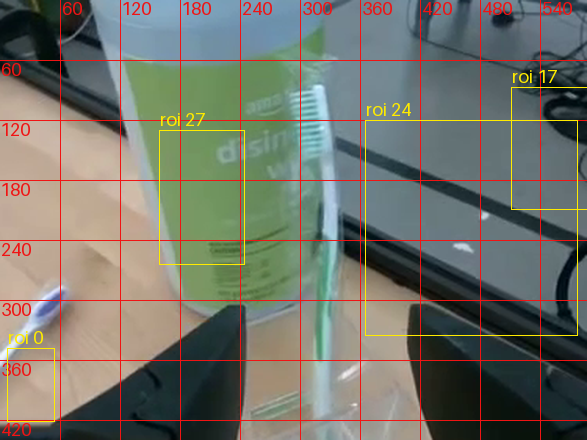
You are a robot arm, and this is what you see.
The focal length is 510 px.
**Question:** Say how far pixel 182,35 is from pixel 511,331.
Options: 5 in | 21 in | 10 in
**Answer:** 10 in

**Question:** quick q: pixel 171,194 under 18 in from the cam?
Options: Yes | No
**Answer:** Yes

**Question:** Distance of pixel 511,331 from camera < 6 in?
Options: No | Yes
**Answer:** No

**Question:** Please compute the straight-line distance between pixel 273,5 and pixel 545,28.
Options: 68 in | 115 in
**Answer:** 115 in

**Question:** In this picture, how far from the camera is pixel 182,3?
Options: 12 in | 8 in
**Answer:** 8 in

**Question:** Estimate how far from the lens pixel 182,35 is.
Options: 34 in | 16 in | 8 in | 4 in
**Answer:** 8 in

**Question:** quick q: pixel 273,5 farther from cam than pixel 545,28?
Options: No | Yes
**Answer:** No

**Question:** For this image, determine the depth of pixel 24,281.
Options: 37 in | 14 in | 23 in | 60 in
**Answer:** 14 in

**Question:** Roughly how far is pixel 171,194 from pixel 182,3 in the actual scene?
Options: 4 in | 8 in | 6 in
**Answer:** 4 in

